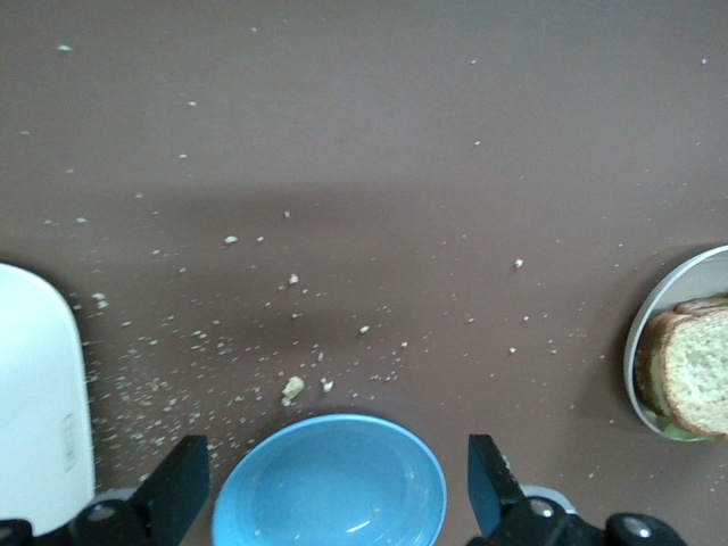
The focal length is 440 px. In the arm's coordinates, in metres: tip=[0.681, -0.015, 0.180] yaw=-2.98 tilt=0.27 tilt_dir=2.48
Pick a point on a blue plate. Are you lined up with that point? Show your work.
Blue plate: pixel (334, 480)
Going straight down, the gripper lands at: (309, 291)
Gap right in the image ≈ 0.012 m
Gap up in the image ≈ -0.171 m
Image right, in the arm's axes = (cos(yaw), sin(yaw)) = (cos(-2.98), sin(-2.98)) = (-0.987, -0.161)
Image up, in the arm's axes = (-sin(yaw), cos(yaw)) = (0.161, -0.987)
Move = gap right × image right + gap up × image up = 0.012 × (-0.987, -0.161) + (-0.171) × (0.161, -0.987) = (-0.039, 0.167) m
Goal = tip + move = (0.681, -0.015) + (-0.039, 0.167) = (0.642, 0.152) m
Distance to move = √((-0.039)² + 0.167²) = 0.171 m
Lined up (within 0.02 m)? 0.171 ≥ 0.02, so no
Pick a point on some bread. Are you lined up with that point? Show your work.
Bread: pixel (680, 370)
Going straight down, the gripper lands at: (309, 291)
Gap right in the image ≈ 0.326 m
Gap up in the image ≈ -0.091 m
Image right, in the arm's axes = (cos(yaw), sin(yaw)) = (cos(-2.98), sin(-2.98)) = (-0.987, -0.161)
Image up, in the arm's axes = (-sin(yaw), cos(yaw)) = (0.161, -0.987)
Move = gap right × image right + gap up × image up = 0.326 × (-0.987, -0.161) + (-0.091) × (0.161, -0.987) = (-0.336, 0.037) m
Goal = tip + move = (0.681, -0.015) + (-0.336, 0.037) = (0.345, 0.022) m
Distance to move = √((-0.336)² + 0.037²) = 0.338 m
Lined up (within 0.02 m)? 0.338 ≥ 0.02, so no
